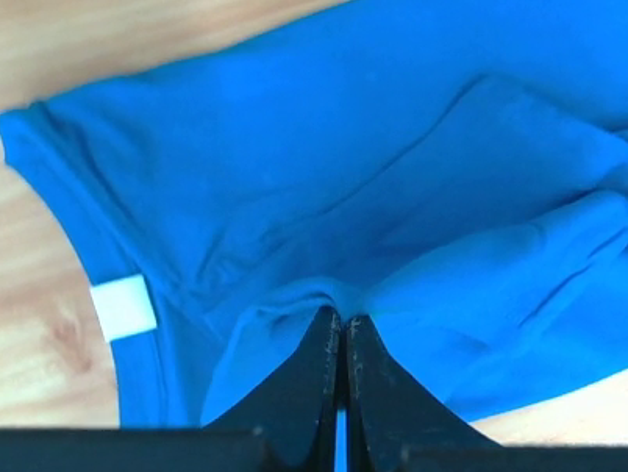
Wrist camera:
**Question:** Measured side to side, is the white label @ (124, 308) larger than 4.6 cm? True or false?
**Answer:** false

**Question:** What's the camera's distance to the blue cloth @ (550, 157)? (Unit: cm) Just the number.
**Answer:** 24.7

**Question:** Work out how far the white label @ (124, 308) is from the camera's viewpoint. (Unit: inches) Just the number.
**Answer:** 11.0

